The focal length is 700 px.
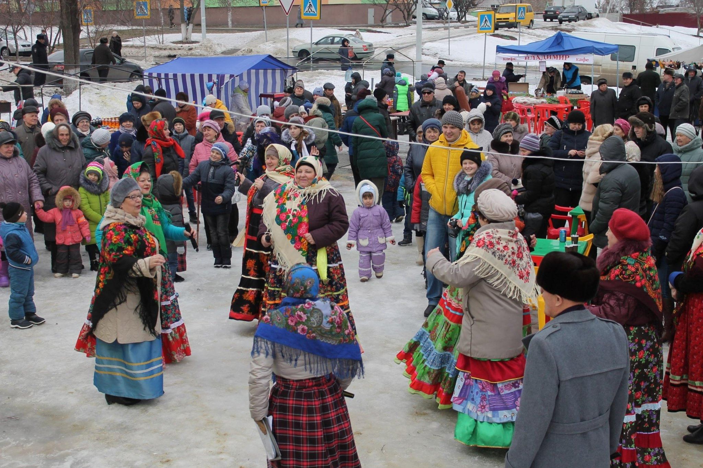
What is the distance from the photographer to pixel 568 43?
19.7m

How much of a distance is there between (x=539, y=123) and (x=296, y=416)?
1388cm

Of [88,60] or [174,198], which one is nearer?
[174,198]

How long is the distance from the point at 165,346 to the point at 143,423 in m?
1.04

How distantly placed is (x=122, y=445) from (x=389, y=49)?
34.0m

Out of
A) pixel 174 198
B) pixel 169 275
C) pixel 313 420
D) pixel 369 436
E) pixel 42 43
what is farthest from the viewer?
pixel 42 43

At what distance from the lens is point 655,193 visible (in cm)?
636

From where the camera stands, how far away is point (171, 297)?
572cm

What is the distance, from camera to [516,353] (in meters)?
4.31

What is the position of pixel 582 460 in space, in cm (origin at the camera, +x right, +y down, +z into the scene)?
(89, 87, 268)

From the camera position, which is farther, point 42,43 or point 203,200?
point 42,43

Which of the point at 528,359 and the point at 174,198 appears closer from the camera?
the point at 528,359

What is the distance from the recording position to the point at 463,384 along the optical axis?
4414 millimetres

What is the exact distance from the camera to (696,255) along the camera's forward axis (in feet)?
14.0

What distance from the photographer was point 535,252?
20.3 feet

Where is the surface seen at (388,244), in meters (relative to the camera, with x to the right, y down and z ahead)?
(0.50, 0.14, 9.35)

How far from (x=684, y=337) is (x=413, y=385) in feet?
5.92

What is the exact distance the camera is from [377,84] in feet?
56.0

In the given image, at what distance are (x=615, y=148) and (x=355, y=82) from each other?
10455mm

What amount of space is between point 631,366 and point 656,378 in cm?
18

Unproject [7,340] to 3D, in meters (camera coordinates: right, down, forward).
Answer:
(-3.17, 0.98, 6.41)

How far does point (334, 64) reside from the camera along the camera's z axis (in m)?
30.5

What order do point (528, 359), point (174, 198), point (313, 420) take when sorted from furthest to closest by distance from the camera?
point (174, 198), point (313, 420), point (528, 359)
